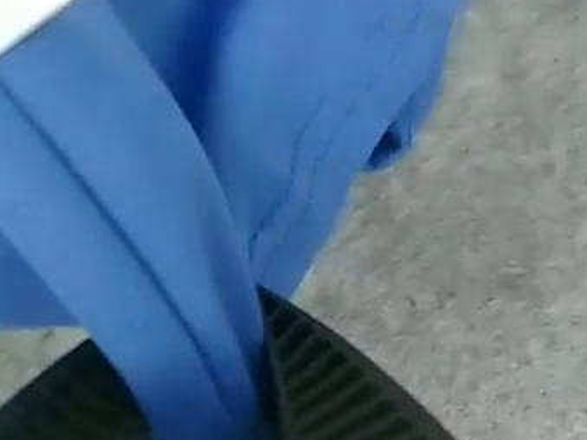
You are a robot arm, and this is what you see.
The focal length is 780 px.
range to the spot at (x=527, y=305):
260 mm
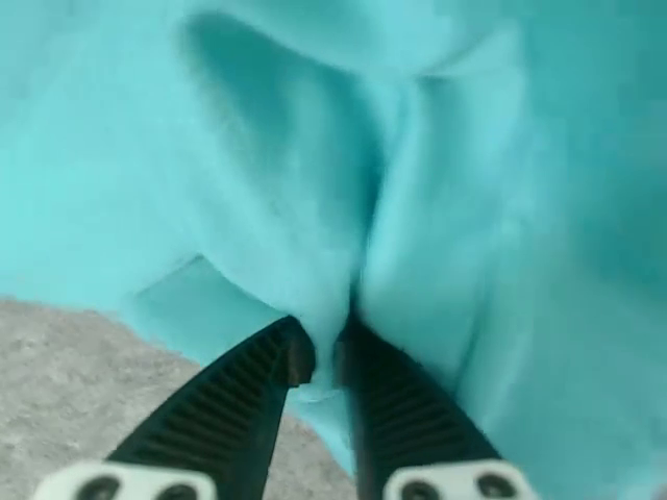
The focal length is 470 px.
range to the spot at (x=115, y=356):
144 mm
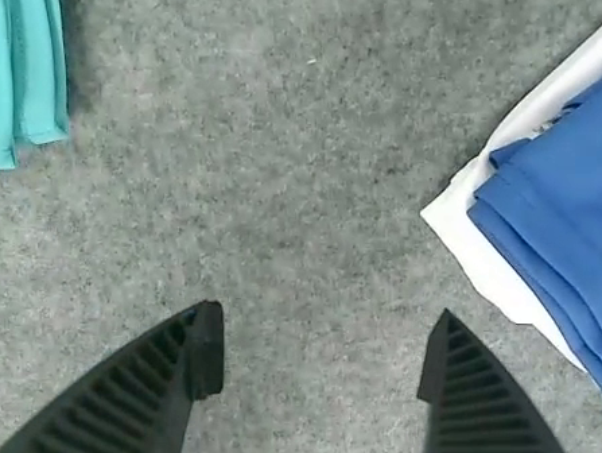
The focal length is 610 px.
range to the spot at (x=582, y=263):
232 mm
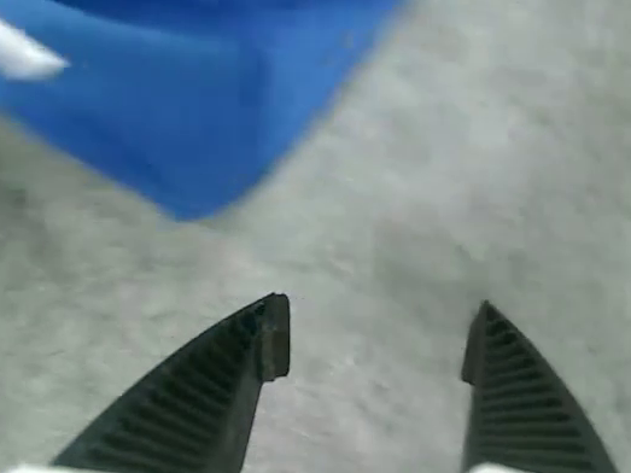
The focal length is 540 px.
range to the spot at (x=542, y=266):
175 mm
